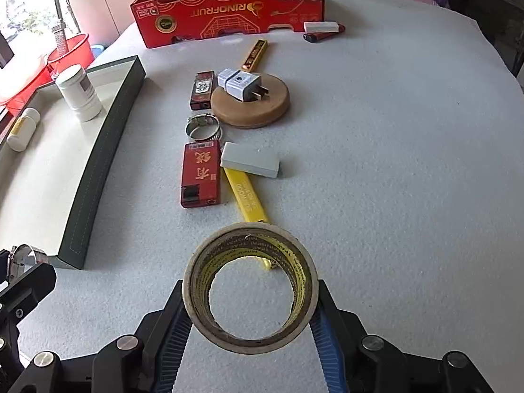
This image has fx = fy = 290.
Input: A helper must lay a rope straight from the camera to one object. Which requires the shortest rope, the brown disc or the tape roll?
Output: the tape roll
Input: Cutting a taut straight cable from the camera to each object, which object, the brown disc or the tape roll, gets the shorter cable?
Output: the tape roll
